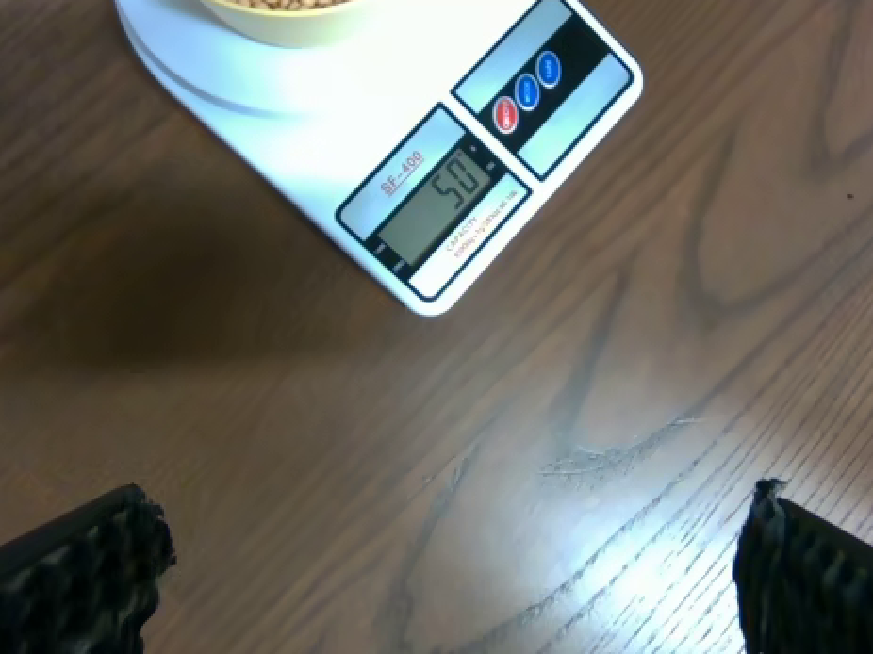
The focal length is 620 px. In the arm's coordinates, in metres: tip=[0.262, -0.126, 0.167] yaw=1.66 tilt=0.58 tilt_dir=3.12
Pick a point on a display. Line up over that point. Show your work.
Display: pixel (455, 189)
Where the gripper would land: (425, 440)
Error right in the image ≈ 0.011 m
Error up in the image ≈ 0.107 m
Image right, in the arm's axes = (cos(yaw), sin(yaw)) = (cos(1.66), sin(1.66)) = (-0.089, 0.996)
Image up, in the arm's axes = (-sin(yaw), cos(yaw)) = (-0.996, -0.089)
Move = error right × image right + error up × image up = 0.011 × (-0.089, 0.996) + 0.107 × (-0.996, -0.089) = (-0.108, 0.001) m
Target = tip + move = (0.262, -0.126) + (-0.108, 0.001) = (0.154, -0.125) m
Length of the move = √((-0.108)² + 0.001²) = 0.108 m
Lined up before moving (within 0.02 m)? 0.108 ≥ 0.02, so no
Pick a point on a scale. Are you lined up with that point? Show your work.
Scale: pixel (417, 127)
Where the gripper would land: (425, 440)
Error right in the image ≈ -0.006 m
Error up in the image ≈ 0.132 m
Image right, in the arm's axes = (cos(yaw), sin(yaw)) = (cos(1.66), sin(1.66)) = (-0.089, 0.996)
Image up, in the arm's axes = (-sin(yaw), cos(yaw)) = (-0.996, -0.089)
Move = error right × image right + error up × image up = -0.006 × (-0.089, 0.996) + 0.132 × (-0.996, -0.089) = (-0.131, -0.018) m
Target = tip + move = (0.262, -0.126) + (-0.131, -0.018) = (0.131, -0.144) m
Length of the move = √((-0.131)² + (-0.018)²) = 0.132 m
Lined up (within 0.02 m)? 0.132 ≥ 0.02, so no
